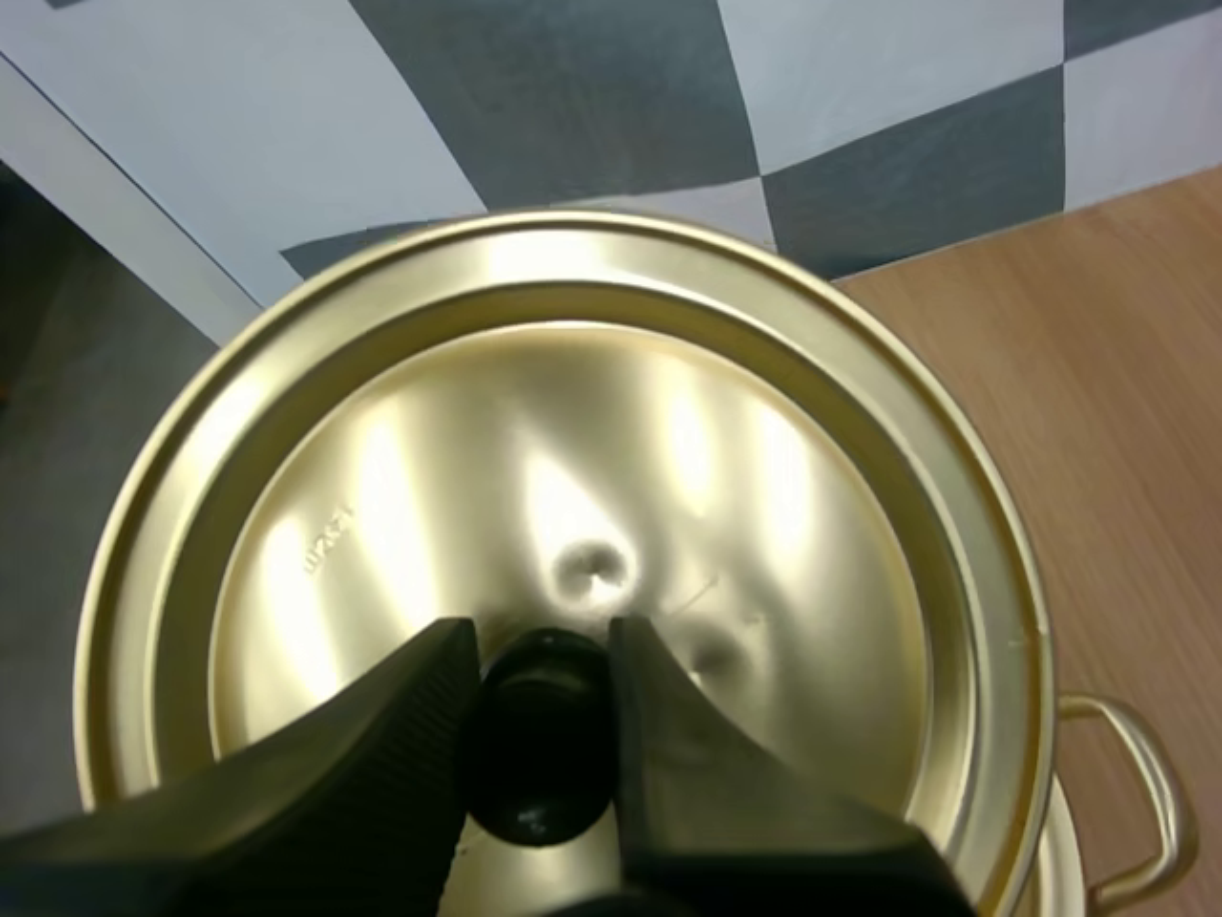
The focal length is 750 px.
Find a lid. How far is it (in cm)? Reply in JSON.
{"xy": [520, 421], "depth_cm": 15.1}
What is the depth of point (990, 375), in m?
0.375
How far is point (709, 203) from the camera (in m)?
0.415
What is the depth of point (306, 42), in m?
0.360
